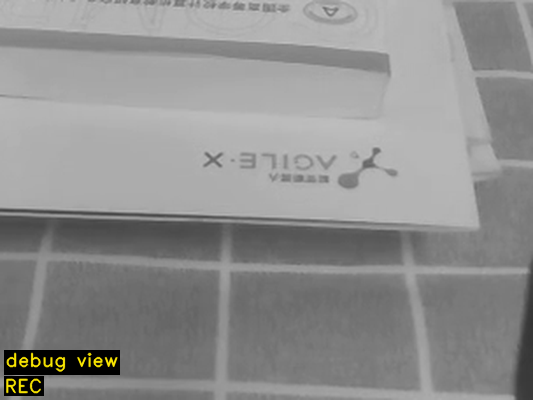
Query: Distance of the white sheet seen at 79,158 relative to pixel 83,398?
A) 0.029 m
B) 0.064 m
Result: B
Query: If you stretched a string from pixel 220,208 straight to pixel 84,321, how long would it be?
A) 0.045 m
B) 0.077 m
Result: A
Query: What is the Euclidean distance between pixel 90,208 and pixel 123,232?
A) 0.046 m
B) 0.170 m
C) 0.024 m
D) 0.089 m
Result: C
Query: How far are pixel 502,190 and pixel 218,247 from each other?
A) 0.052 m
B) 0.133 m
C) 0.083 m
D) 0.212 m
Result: C
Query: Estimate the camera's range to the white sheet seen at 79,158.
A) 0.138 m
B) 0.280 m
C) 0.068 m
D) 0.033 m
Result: B
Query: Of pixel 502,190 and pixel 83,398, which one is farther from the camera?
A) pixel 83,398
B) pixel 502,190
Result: B
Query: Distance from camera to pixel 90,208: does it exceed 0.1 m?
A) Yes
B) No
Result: A
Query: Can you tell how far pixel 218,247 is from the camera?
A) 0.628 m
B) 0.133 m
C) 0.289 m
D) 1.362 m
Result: C
